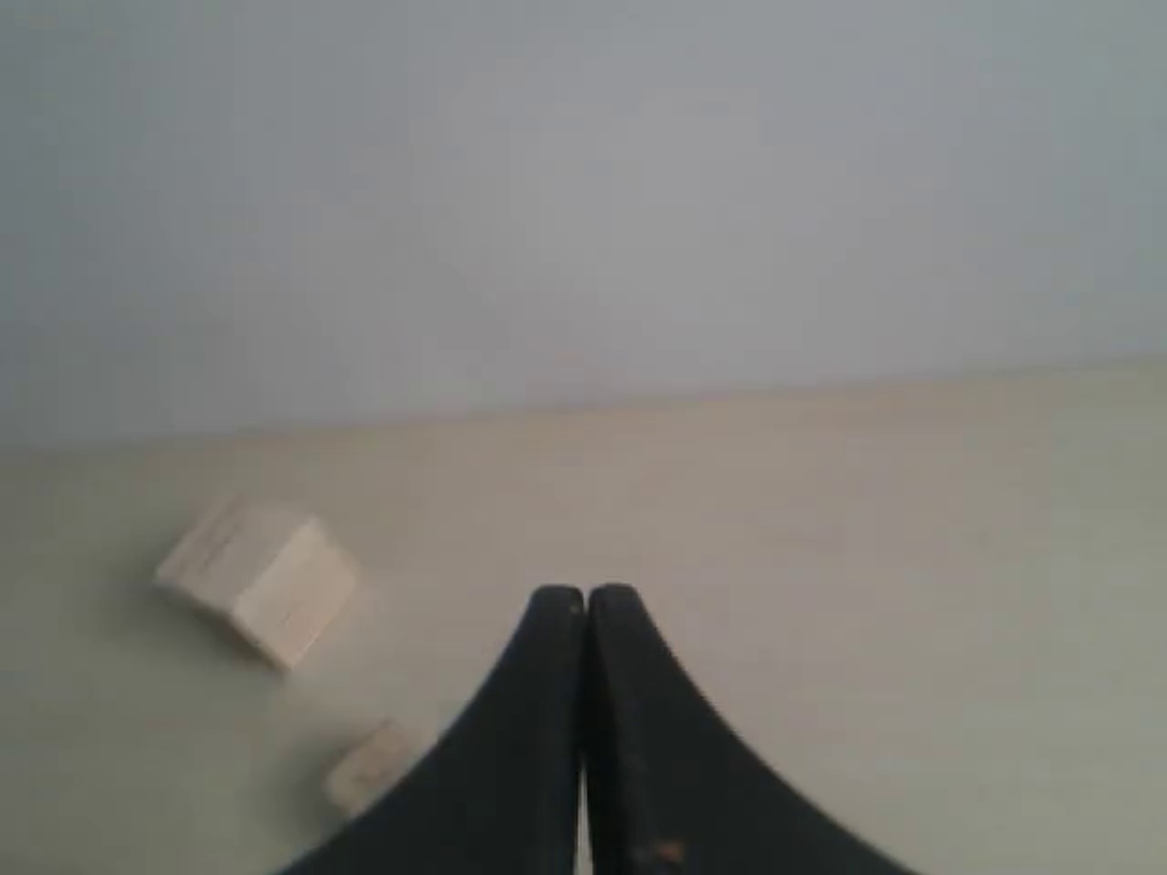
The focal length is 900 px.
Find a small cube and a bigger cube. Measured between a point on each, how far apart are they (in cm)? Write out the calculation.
Small cube: pixel (369, 768), depth ≈ 47.5 cm
Bigger cube: pixel (261, 580), depth ≈ 54.3 cm
Gap across the image ≈ 11.7 cm
Depth gap = 54.3 - 47.5 = 6.8 cm
Total distance = sqrt(gap across the image^2 + depth gap^2) = sqrt(11.7^2 + 6.8^2) = 13.5 cm
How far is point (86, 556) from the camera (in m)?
0.715
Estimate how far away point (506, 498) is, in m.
0.650
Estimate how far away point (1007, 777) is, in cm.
44.0
